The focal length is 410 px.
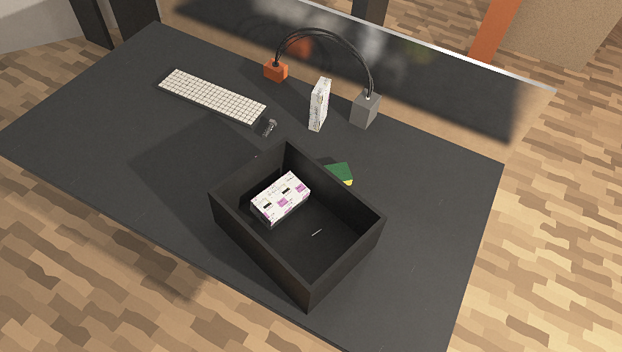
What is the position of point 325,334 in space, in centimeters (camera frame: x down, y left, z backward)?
(42.1, -3.8, -107.8)

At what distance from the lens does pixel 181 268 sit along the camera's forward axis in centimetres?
198.7

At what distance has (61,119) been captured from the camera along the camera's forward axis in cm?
146.1

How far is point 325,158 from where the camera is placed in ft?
4.70

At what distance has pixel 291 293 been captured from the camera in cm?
109.2

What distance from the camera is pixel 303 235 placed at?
1.24 m

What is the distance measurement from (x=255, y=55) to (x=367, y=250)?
3.396 ft

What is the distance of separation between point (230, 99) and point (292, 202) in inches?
21.61

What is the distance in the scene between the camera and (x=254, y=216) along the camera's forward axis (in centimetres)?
127.2

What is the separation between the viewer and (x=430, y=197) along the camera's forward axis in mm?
1360

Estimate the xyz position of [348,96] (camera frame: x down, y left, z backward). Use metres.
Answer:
(-0.330, -0.153, -1.685)

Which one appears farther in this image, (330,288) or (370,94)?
(370,94)

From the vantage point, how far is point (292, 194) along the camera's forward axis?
1.25m

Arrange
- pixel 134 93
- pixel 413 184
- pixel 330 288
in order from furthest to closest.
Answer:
pixel 134 93, pixel 413 184, pixel 330 288

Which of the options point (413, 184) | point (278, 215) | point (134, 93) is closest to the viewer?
point (278, 215)

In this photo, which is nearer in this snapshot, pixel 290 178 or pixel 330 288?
pixel 330 288

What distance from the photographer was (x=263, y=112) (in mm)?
1524

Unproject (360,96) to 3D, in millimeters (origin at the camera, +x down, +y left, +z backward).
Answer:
(-288, -179, -1472)

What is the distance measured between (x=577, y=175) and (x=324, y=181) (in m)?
2.04

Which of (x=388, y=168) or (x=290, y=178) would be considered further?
(x=388, y=168)

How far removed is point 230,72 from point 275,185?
2.113 ft

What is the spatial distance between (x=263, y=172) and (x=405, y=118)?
670 mm

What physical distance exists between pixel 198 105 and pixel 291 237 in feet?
2.13
